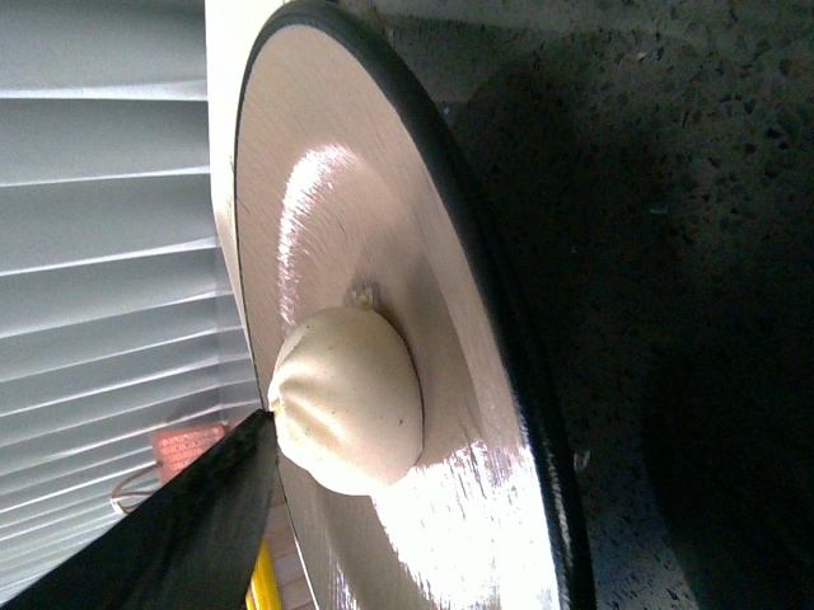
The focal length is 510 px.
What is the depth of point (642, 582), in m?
0.11
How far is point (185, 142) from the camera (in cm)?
59.2
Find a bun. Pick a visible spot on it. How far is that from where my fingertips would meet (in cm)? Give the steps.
Where the fingertips would meet: at (447, 424), depth ≈ 10.0 cm
Bun: at (350, 400), depth ≈ 12.9 cm
Ahead = object depth - fingertip depth = 12.9 - 10.0 = 2.9 cm
Right of the fingertips ≈ -2.2 cm
Down from the fingertips ≈ 0.0 cm
Total distance = √(ahead² + right² + down²) = √(2.9² + (-2.2)² + 0.0²) = 3.6 cm
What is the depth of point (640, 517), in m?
0.11
